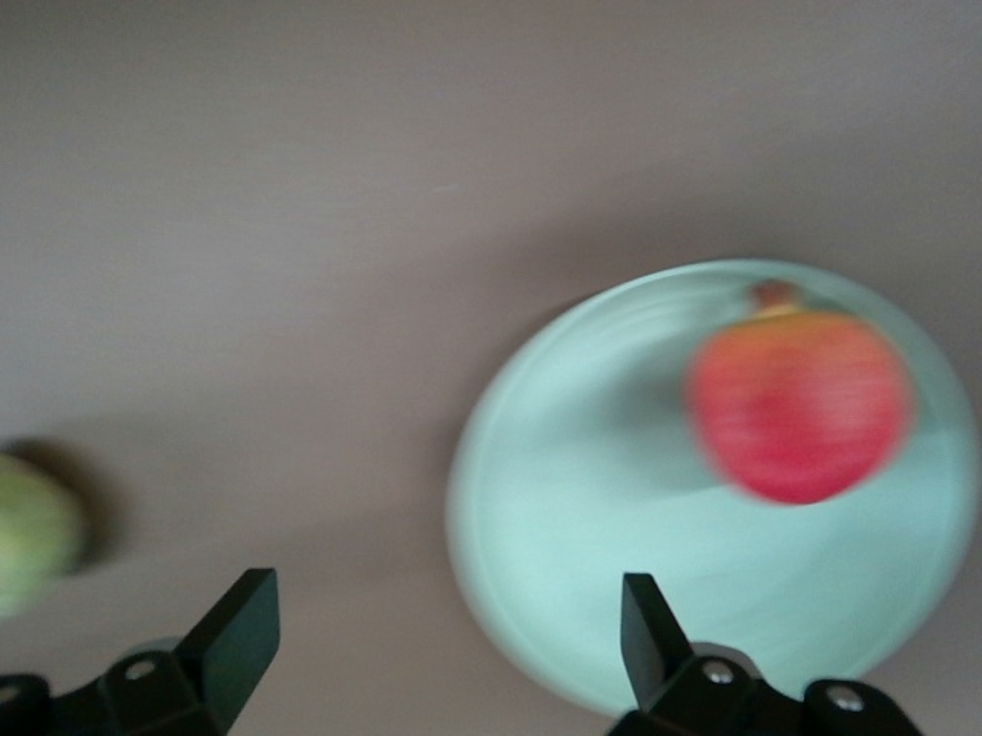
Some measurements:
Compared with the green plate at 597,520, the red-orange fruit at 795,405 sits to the right in the photo.
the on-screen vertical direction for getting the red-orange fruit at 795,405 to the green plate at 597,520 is down
